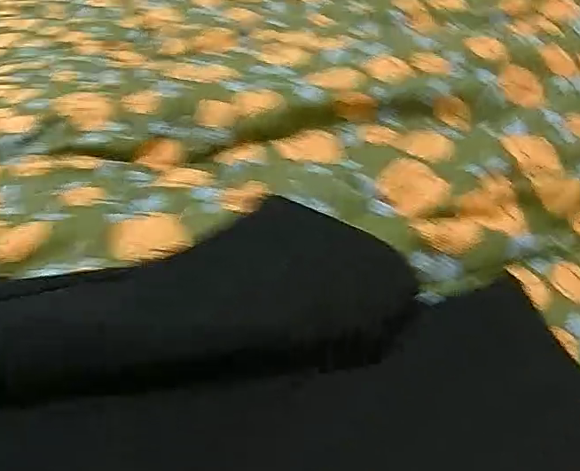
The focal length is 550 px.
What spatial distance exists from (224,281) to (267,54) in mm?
308

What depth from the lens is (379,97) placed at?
43.4 centimetres

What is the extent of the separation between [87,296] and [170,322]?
0.148 ft

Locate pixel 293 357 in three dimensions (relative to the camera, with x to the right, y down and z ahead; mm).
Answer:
(2, 57, 254)

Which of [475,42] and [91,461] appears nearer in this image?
[91,461]

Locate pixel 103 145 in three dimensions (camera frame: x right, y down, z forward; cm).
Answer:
(-14.6, -7.6, 42.1)

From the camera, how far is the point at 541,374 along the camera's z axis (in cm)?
25.0

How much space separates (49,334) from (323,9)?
568 millimetres

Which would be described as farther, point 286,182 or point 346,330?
point 286,182

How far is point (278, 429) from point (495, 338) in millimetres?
122

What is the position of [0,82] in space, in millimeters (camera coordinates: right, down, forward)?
(-318, -191, 551)

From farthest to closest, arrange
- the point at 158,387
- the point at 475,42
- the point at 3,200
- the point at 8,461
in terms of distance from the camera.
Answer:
the point at 475,42
the point at 3,200
the point at 158,387
the point at 8,461

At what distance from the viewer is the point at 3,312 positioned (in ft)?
0.77

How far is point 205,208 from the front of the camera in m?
0.37

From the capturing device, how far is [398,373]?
9.92 inches

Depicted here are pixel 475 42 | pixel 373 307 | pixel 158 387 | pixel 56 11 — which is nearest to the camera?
pixel 158 387

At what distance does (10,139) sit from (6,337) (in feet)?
0.86

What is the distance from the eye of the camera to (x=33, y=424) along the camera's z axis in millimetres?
220

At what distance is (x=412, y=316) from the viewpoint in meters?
0.28

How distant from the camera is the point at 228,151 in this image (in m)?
0.43

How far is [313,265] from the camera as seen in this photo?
0.961 ft

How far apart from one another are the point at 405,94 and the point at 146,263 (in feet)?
0.86

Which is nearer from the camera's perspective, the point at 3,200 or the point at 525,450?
the point at 525,450
